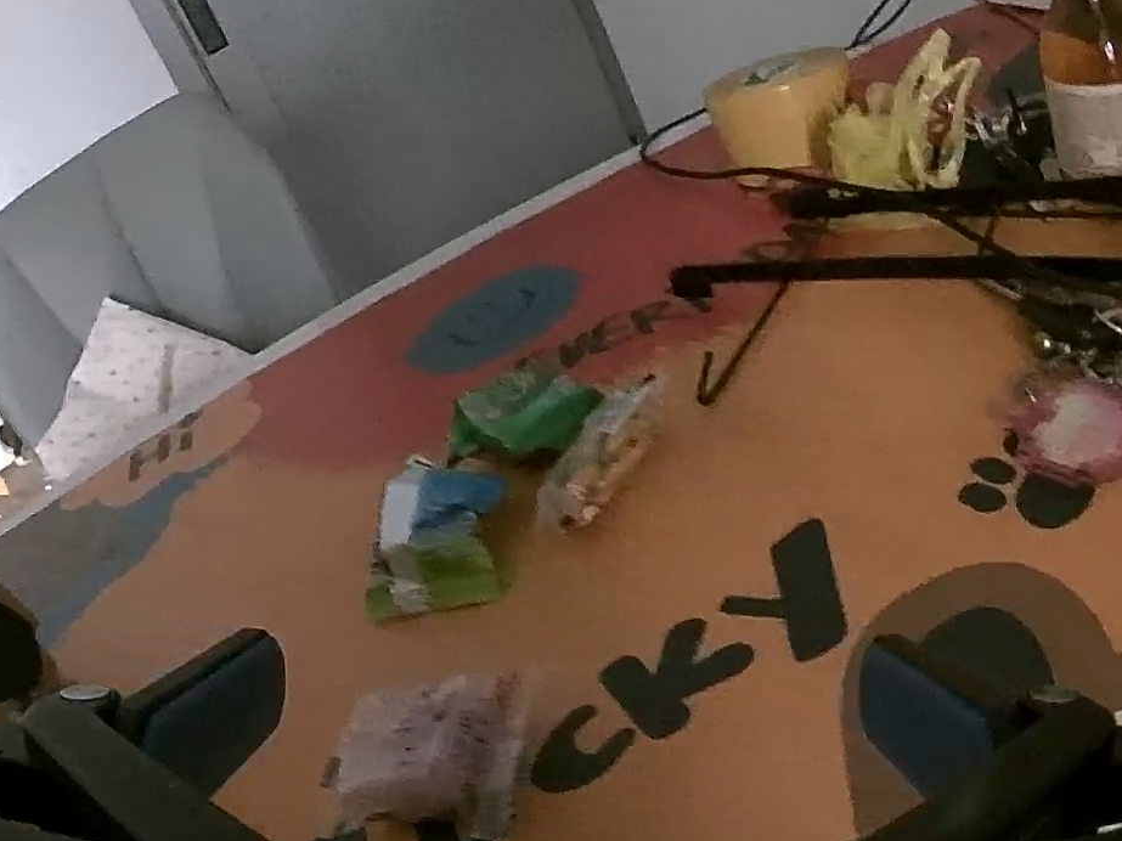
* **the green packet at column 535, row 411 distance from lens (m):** 0.311
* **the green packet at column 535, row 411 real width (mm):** 50
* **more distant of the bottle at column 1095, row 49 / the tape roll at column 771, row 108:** tape roll
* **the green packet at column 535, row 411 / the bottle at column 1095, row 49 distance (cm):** 26.2
